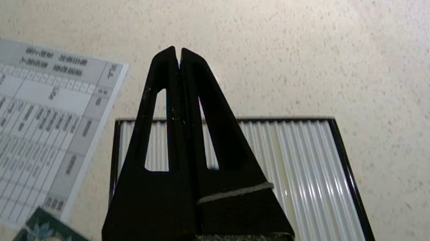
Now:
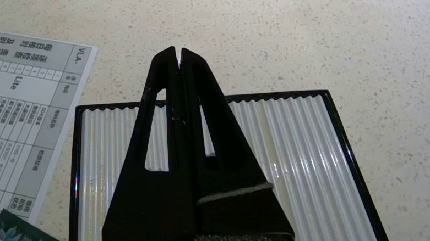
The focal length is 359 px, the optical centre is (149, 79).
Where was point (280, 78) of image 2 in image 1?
[297, 102]
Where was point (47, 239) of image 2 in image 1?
[76, 235]
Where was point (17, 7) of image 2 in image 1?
[57, 24]
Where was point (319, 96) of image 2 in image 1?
[326, 123]
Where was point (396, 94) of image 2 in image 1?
[409, 124]
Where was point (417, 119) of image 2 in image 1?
[429, 149]
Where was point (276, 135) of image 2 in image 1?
[286, 155]
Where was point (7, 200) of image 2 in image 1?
[42, 199]
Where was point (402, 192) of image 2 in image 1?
[410, 218]
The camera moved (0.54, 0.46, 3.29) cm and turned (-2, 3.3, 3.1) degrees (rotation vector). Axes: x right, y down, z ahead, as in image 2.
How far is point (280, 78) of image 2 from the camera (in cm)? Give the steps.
Same point in image 1: (297, 102)
Lens distortion: small
Without the rotation = (297, 102) rotated by (2, -3.3, -3.1) degrees = (274, 82)
Disparity in x = 274 - 280 = -6 px, too small to triangulate
Depth ≈ 36.6 cm
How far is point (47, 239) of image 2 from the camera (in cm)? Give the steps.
Same point in image 1: (76, 235)
Lens distortion: small
Without the rotation = (76, 235) rotated by (2, -3.3, -3.1) degrees = (64, 226)
Disparity in x = 64 - 47 = 17 px
Pixels from centre = 64 - 149 = -85 px
Depth = (focal length * move right - pixels from centre * move ahead) / disparity = (359 * 0.54 - (-85) * 3.29) / 17 = (193.86 - (-279.65)) / 17 = 473.51 / 17 = 27.9 cm
